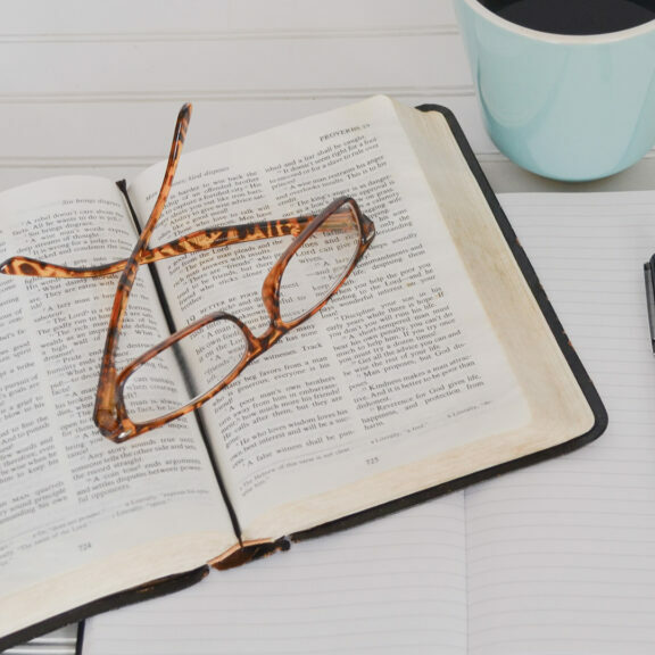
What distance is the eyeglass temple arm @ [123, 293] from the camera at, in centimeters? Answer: Roughly 53.7 centimeters
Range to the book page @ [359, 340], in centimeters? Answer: Roughly 53.7 centimeters
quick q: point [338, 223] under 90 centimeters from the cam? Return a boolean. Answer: True
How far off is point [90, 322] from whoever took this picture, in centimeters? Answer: Roughly 54.3 centimeters
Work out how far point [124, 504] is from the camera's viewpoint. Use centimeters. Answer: Roughly 50.0 centimeters
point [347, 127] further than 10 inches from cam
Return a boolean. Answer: True
